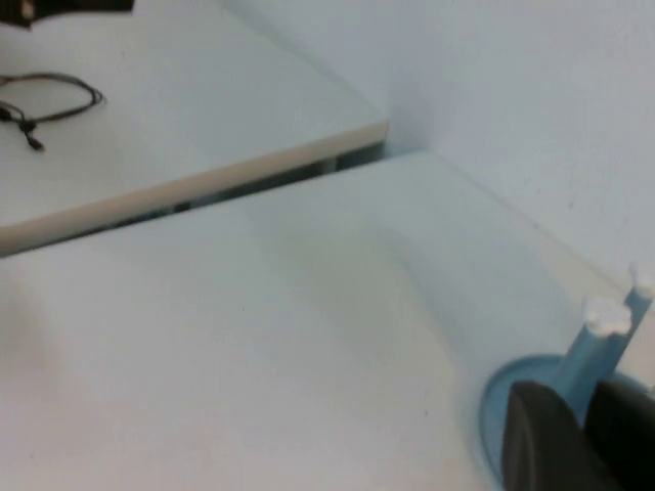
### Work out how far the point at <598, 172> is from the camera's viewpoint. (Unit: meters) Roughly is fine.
about 0.62 meters

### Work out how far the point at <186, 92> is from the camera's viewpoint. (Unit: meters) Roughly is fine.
about 0.80 meters

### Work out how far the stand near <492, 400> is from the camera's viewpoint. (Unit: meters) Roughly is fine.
about 0.50 meters

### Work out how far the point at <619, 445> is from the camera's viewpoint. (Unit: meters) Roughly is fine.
about 0.10 meters

